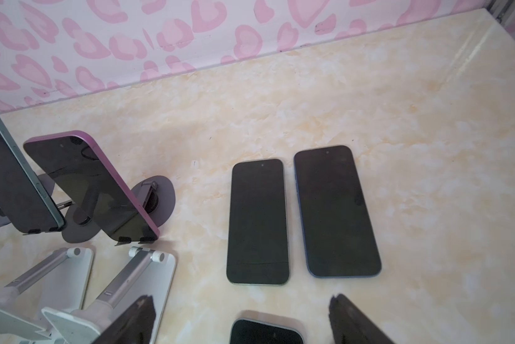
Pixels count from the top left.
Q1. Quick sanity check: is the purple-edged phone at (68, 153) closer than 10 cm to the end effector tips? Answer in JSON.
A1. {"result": false}

